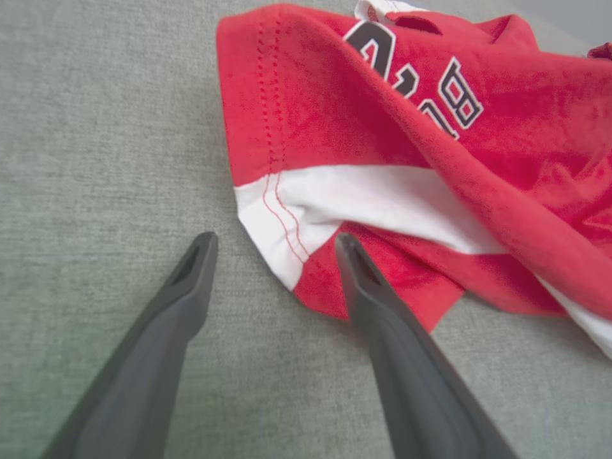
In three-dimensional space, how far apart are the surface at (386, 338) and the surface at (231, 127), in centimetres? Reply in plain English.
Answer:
The surface at (386, 338) and the surface at (231, 127) sit about 7.2 centimetres from each other.
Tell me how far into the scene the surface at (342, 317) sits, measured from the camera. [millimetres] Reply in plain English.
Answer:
The surface at (342, 317) sits 112 millimetres from the camera.
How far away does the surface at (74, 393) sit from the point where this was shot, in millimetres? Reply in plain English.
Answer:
The z-distance from the camera to the surface at (74, 393) is 82 millimetres.
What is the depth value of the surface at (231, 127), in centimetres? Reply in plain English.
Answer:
Along the camera's viewing axis, the surface at (231, 127) is 9.4 centimetres out.
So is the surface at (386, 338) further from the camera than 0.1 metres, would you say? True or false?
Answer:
False
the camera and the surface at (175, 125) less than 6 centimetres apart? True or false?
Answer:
False
